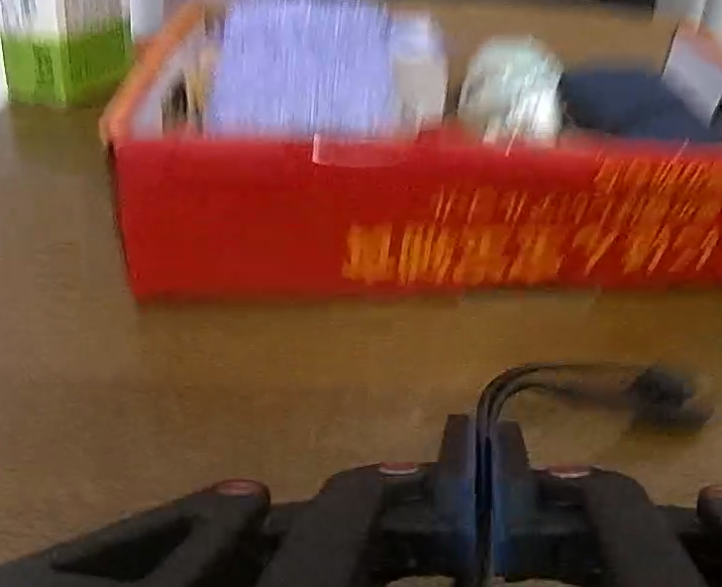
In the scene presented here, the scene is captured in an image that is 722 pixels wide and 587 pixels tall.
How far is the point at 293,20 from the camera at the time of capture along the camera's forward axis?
360 millimetres

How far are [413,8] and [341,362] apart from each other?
26.3cm

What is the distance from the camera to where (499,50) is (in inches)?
16.14

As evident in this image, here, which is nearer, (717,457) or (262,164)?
(717,457)

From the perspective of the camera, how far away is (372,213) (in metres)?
0.262

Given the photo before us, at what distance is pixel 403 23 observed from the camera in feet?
1.291

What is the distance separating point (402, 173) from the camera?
0.829 ft

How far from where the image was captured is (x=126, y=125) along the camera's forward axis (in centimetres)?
26.3

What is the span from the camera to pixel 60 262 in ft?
1.014

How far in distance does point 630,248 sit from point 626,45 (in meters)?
0.235

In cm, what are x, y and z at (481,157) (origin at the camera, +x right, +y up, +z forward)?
(4.1, 4.7, 25.1)

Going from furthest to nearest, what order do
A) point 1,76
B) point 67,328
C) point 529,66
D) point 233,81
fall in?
1. point 1,76
2. point 529,66
3. point 233,81
4. point 67,328

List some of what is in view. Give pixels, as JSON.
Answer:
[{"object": "black multi-plug cable", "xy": [598, 389]}]

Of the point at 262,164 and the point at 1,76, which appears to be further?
the point at 1,76

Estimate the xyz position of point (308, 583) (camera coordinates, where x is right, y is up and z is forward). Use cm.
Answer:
(-0.6, -3.0, 7.4)

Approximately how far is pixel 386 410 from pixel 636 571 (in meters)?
0.172

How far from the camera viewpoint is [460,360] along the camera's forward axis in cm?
26.1

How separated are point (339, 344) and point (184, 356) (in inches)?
2.21
